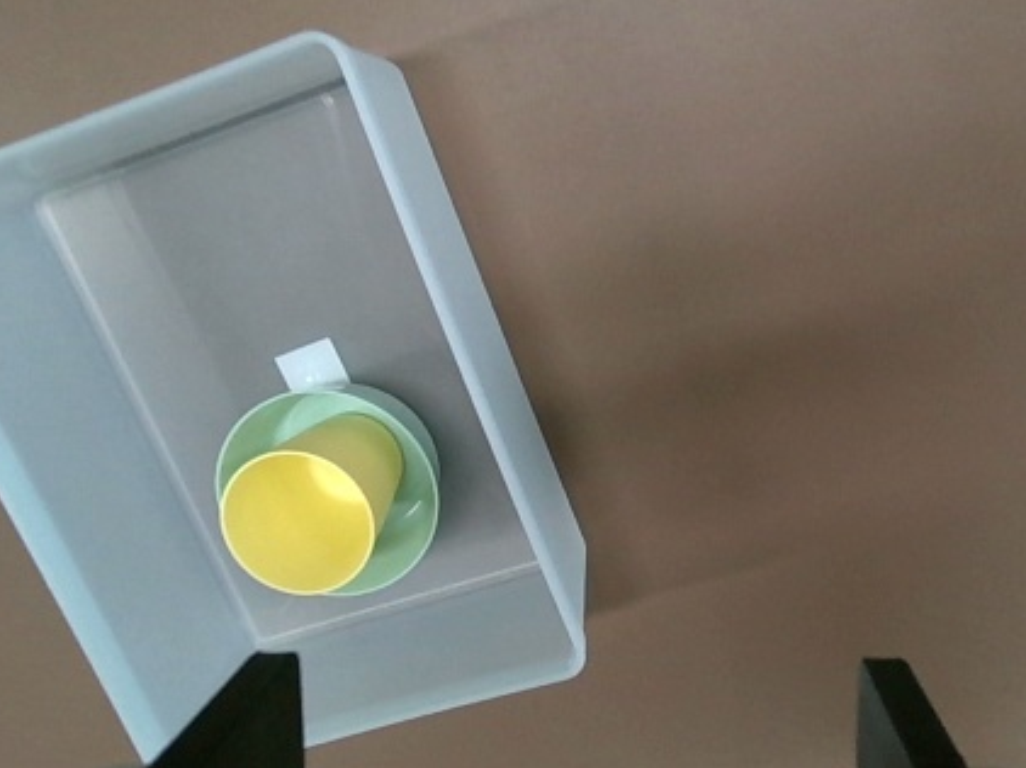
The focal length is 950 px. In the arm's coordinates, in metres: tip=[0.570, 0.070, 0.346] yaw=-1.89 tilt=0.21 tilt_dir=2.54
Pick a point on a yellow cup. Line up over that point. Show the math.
Yellow cup: pixel (305, 511)
Where the gripper would land: (662, 244)
Gap right in the image ≈ -0.172 m
Gap up in the image ≈ -0.112 m
Image right, in the arm's axes = (cos(yaw), sin(yaw)) = (cos(-1.89), sin(-1.89)) = (-0.314, -0.949)
Image up, in the arm's axes = (-sin(yaw), cos(yaw)) = (0.949, -0.314)
Move = gap right × image right + gap up × image up = -0.172 × (-0.314, -0.949) + (-0.112) × (0.949, -0.314) = (-0.052, 0.198) m
Target = tip + move = (0.570, 0.070) + (-0.052, 0.198) = (0.518, 0.268) m
Length of the move = √((-0.052)² + 0.198²) = 0.205 m
Lined up to begin with (within 0.02 m)? 0.205 ≥ 0.02, so no
